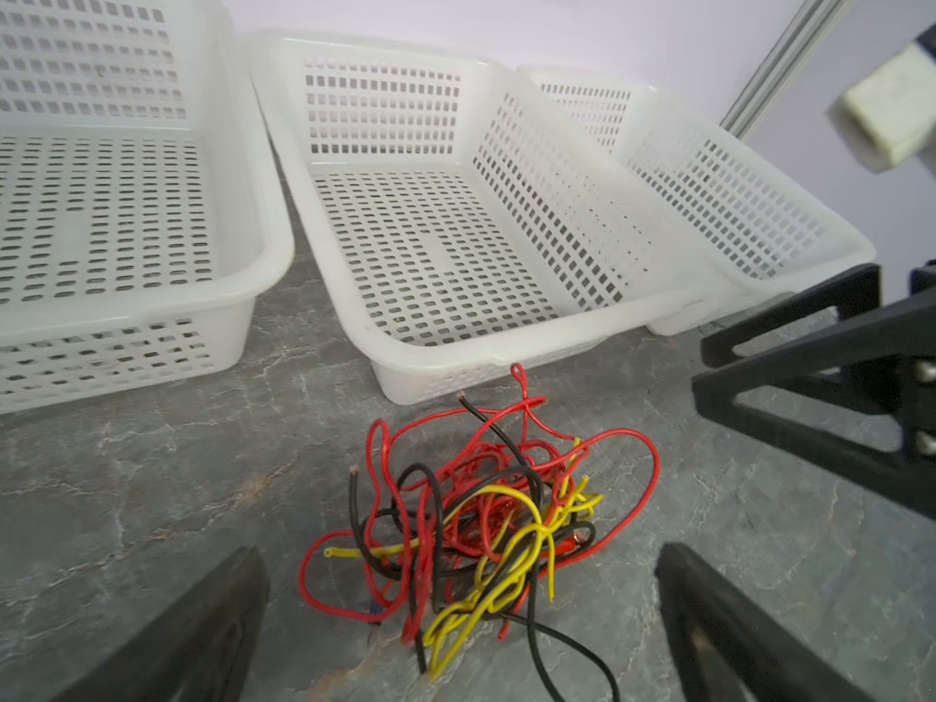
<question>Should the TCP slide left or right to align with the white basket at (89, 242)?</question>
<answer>Left.</answer>
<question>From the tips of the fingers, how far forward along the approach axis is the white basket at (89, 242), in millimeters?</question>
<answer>Around 229 mm.</answer>
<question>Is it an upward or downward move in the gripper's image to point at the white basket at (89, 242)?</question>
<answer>Up.</answer>
